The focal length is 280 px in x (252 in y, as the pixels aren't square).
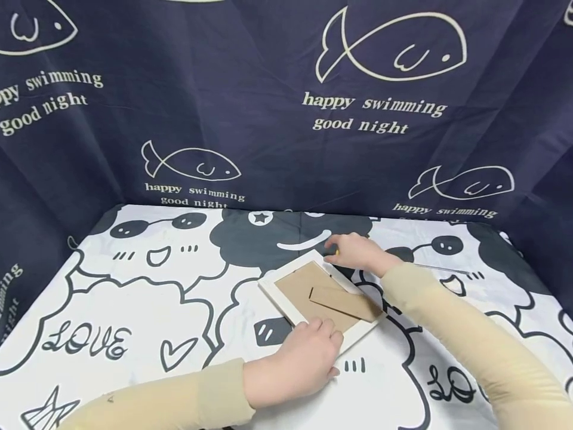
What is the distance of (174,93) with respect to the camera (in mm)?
517

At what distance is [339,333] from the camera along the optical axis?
1.394 ft

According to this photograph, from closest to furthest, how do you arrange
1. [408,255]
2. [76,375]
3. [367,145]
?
[76,375] → [367,145] → [408,255]

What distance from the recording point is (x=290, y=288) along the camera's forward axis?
1.773 feet

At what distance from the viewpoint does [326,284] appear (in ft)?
1.794

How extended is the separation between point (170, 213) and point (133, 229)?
93 millimetres

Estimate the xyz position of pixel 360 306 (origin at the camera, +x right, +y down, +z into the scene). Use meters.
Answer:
(0.133, 0.183, 0.511)

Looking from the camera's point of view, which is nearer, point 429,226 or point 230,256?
point 230,256

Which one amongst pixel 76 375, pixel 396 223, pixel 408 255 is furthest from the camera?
pixel 396 223

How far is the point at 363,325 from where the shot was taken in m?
0.487

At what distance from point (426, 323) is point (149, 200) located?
0.690m

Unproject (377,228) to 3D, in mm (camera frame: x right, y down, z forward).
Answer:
(225, 37, 702)

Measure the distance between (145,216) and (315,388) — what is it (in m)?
0.559

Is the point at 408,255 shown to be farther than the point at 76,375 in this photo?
Yes

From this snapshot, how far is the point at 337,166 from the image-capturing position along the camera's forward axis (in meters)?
0.627

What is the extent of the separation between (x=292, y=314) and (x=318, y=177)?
33.6 cm

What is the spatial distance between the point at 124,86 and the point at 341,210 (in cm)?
56.1

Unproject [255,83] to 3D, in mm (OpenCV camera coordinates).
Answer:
(-54, -257, 492)

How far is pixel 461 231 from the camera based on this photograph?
71.2 cm

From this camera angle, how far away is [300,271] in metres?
0.574

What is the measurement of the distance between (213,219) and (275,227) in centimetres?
15.7

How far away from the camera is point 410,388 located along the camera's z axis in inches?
17.29

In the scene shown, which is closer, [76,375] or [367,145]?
[76,375]
